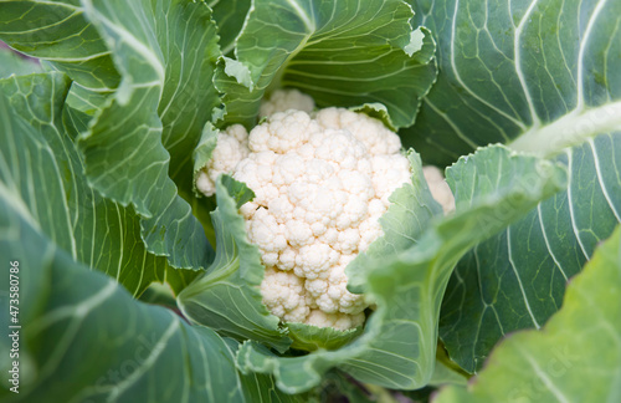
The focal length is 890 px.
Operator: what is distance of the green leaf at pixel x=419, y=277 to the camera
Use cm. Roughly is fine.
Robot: The depth is 44 centimetres.
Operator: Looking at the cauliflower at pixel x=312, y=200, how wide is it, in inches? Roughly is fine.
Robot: It's about 6 inches across.
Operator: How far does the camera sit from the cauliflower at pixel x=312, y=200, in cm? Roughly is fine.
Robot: I'd say 55 centimetres.
